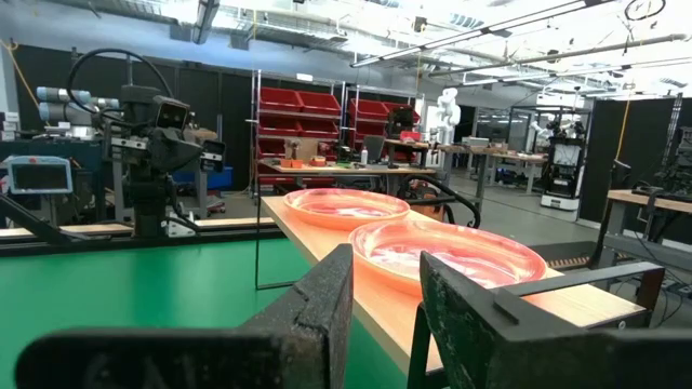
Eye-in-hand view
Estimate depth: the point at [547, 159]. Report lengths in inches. About 201.9 inches
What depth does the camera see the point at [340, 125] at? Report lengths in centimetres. About 458.1 centimetres
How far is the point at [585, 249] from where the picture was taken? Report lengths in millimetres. About 3427 millimetres
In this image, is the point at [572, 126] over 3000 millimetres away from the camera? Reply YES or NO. YES
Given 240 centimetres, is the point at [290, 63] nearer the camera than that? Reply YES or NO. NO
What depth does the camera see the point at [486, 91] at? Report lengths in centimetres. About 537.0 centimetres
